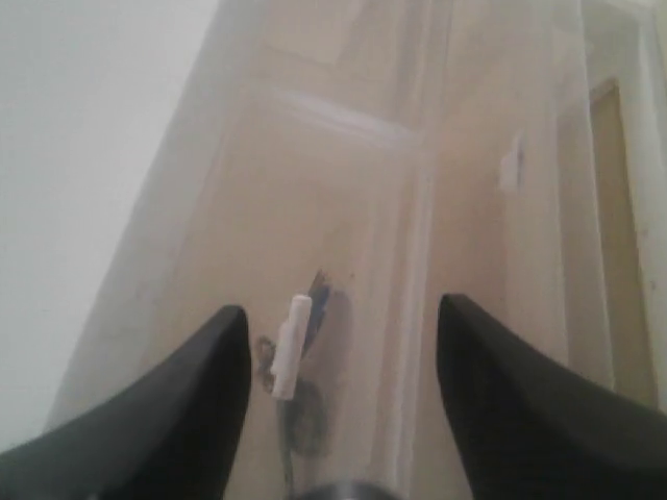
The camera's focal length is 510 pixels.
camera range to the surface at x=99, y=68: 16 in
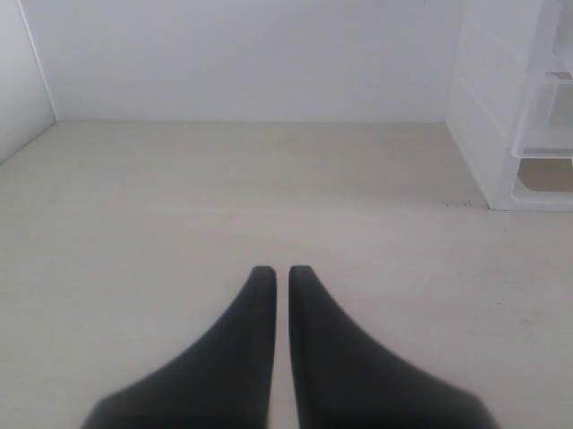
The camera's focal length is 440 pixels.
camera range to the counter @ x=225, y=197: 18 in
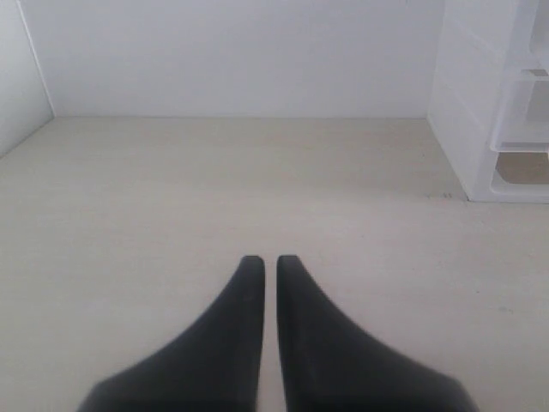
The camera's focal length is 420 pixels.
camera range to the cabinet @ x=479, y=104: 16 in
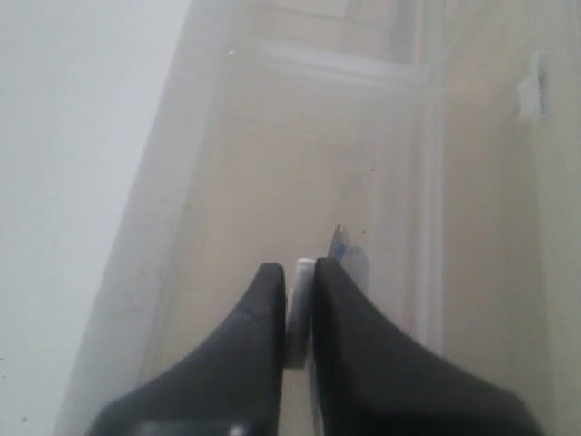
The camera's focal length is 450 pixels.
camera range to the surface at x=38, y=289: 13 in
